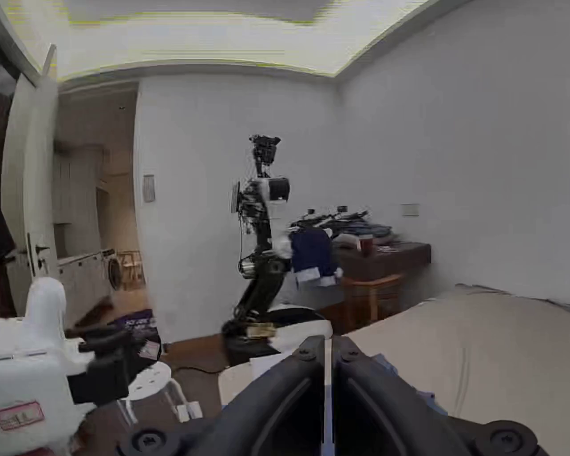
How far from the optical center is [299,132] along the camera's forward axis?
2.238 meters

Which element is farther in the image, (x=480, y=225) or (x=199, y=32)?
(x=199, y=32)

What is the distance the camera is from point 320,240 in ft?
4.433

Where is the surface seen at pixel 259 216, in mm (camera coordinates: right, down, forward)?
(-152, -64, 1471)

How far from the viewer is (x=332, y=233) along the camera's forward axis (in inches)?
56.72

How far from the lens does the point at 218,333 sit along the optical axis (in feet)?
6.517

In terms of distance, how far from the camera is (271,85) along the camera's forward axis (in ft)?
7.041

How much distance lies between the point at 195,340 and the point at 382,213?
190.4 centimetres

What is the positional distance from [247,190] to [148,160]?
0.976 m

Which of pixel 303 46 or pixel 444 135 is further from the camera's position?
pixel 303 46

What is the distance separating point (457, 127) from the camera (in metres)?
1.237

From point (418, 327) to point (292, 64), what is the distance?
2.391m

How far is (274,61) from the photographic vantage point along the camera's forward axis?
2.057 meters

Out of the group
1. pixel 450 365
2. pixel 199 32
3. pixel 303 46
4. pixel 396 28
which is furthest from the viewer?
pixel 303 46

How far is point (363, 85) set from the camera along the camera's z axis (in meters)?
2.000

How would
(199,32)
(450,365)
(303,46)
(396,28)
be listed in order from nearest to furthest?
(450,365), (396,28), (199,32), (303,46)

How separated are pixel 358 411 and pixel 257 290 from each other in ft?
4.801

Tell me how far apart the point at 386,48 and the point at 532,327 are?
2.171 m

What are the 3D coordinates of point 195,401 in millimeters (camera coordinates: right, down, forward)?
(-597, 1052, 1283)

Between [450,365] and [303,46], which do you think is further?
[303,46]

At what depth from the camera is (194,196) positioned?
6.348 ft

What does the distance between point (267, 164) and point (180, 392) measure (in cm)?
134.2

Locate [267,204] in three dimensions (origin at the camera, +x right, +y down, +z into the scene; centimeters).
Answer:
(-9.4, -12.1, 133.0)
